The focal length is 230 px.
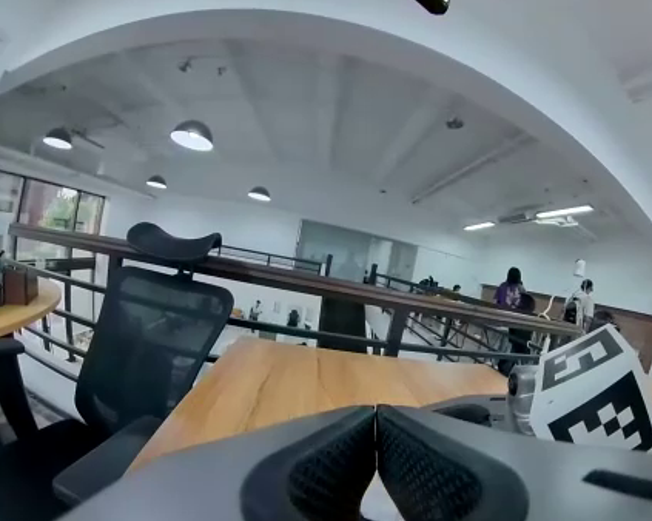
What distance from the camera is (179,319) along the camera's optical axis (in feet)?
2.284

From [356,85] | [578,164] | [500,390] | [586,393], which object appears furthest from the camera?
[356,85]

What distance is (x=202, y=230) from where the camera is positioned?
5449 mm

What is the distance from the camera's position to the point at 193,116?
155.75 inches

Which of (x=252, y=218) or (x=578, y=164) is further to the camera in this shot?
(x=252, y=218)

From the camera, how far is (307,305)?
515.5 centimetres

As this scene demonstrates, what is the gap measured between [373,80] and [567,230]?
4971 mm

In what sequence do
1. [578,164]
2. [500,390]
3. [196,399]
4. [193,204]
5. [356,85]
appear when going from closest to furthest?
[196,399] < [500,390] < [578,164] < [356,85] < [193,204]

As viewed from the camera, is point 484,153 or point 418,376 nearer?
point 418,376

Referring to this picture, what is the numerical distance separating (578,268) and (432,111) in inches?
111.52

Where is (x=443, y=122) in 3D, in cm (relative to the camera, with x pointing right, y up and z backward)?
(159.5, 208.5, -294.7)

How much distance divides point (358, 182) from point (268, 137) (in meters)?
2.136

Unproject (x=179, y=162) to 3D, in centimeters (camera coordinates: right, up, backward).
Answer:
(-339.5, 228.2, -508.3)

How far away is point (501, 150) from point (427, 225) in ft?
8.243

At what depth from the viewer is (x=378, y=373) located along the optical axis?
647 mm

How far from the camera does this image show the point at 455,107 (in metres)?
2.592

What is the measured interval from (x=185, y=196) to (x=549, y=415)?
6.484m

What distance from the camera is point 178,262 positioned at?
29.21 inches

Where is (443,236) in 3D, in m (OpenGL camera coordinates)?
(2.717, 0.629, -5.061)

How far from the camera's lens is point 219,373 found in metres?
0.503

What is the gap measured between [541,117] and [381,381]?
158.3 centimetres

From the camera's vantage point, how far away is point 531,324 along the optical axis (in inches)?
34.68

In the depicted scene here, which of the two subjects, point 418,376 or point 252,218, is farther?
point 252,218
